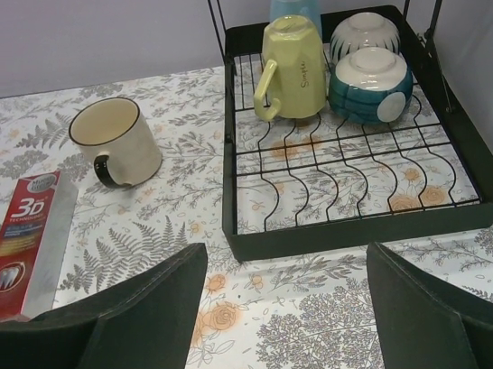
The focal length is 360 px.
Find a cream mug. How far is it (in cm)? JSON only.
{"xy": [118, 145], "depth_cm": 42.0}
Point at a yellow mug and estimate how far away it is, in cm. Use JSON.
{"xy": [293, 80], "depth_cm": 44.8}
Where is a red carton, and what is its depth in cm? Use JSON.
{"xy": [36, 226], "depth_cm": 40.9}
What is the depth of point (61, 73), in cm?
64.3
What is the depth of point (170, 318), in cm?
10.5
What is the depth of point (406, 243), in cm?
39.5
